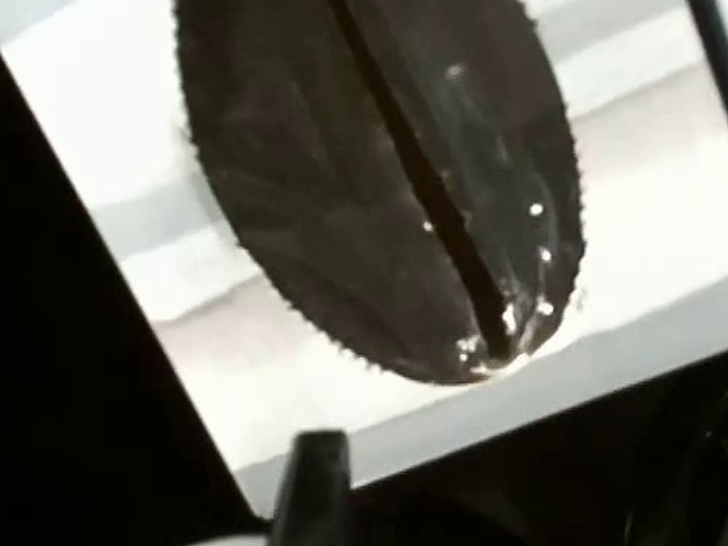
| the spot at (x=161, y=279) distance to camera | 209 mm. |
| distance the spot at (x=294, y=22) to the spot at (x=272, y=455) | 80 mm. |
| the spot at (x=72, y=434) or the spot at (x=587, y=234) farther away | The spot at (x=72, y=434). |
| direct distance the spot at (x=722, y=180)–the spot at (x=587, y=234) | 25 mm. |
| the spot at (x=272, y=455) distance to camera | 215 mm. |
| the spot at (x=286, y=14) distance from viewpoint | 196 mm. |
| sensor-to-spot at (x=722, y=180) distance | 192 mm. |
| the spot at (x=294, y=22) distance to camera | 196 mm. |
